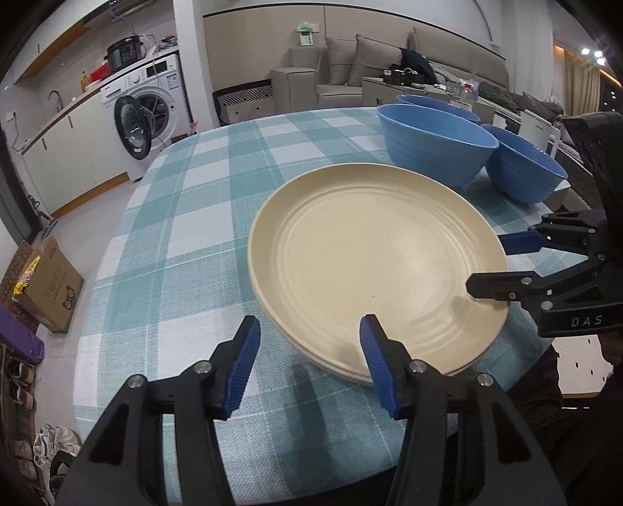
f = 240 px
the spot at (x=272, y=313) depth: 4.8 in
the spot at (x=322, y=255) depth (from camera): 7.1 in
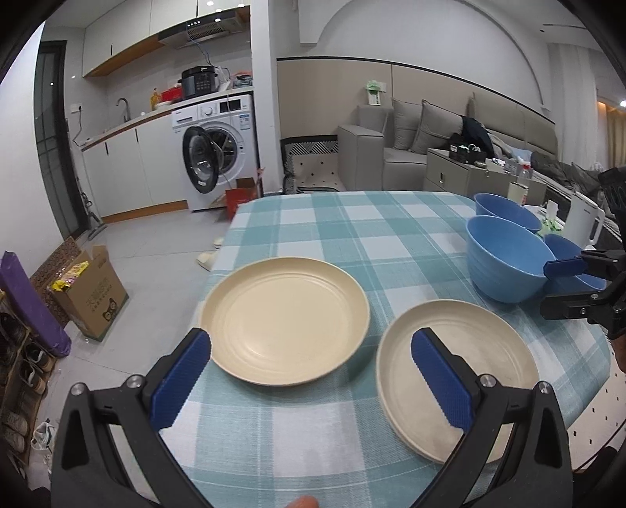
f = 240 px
the spot at (x=364, y=99) depth: 70.3 in
the spot at (x=327, y=110) depth (from camera): 72.8 in
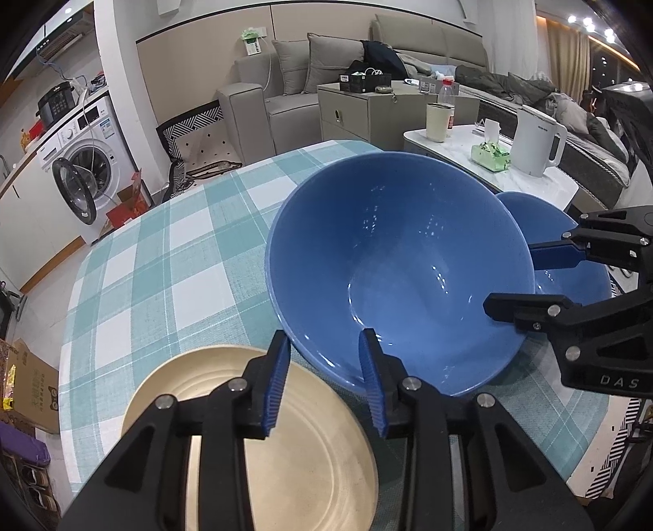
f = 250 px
the spot at (x=355, y=464) depth: 5.1 in
the spot at (x=133, y=188) depth (from camera): 38.3 in
